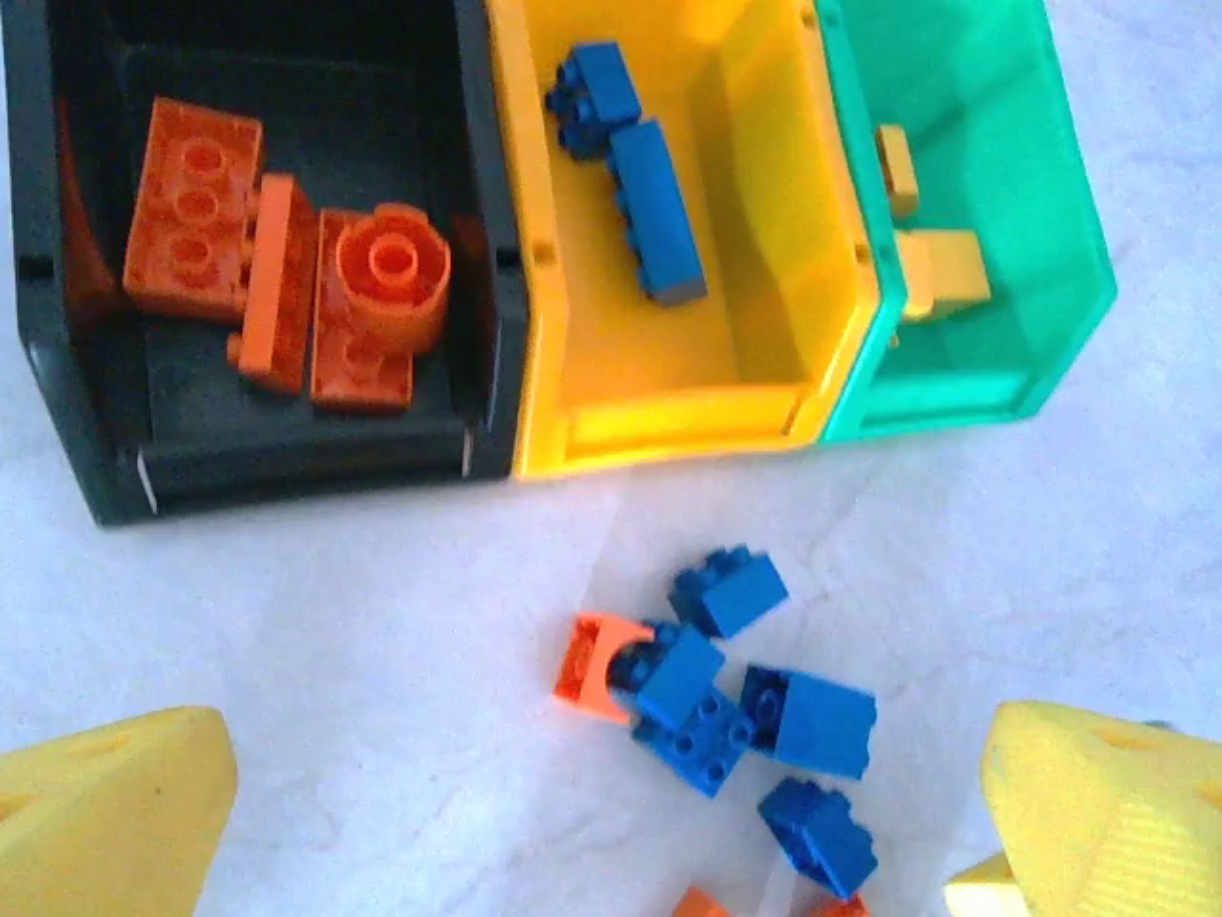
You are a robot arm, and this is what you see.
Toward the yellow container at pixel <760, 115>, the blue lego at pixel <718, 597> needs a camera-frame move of 19 mm to the right, 180 mm up and 16 mm forward.
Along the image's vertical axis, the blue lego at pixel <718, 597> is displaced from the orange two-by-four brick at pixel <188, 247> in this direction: down.
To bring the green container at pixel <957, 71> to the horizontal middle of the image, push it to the left.
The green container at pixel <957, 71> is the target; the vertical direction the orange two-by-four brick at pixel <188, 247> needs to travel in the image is up.
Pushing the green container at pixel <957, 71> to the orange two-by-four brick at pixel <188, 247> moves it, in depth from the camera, closer
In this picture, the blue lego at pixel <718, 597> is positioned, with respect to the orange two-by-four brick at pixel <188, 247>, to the right.
